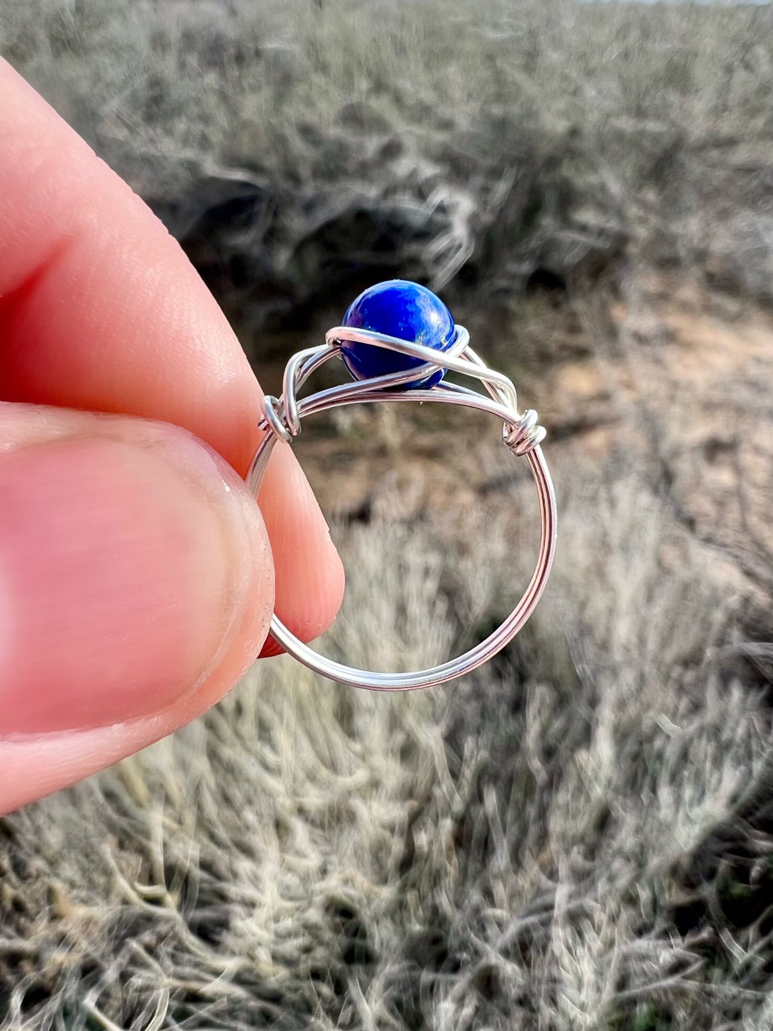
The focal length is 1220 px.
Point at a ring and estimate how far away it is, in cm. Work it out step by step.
Position in the image: (407, 372)
Opposite edges: (382, 282), (444, 681)
Size in the image = sqrt((444 - 382)**2 + (681 - 282)**2) = 404 px
True size ~ 2.7 cm
Distance from the camera = focal length * true size / size in the image = 1220 * 2.7 / 404 = 8.2 cm
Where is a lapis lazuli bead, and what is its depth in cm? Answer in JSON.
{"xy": [399, 323], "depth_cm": 7.8}
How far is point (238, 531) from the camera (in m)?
0.081
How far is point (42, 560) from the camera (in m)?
0.077
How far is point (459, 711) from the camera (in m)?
0.116
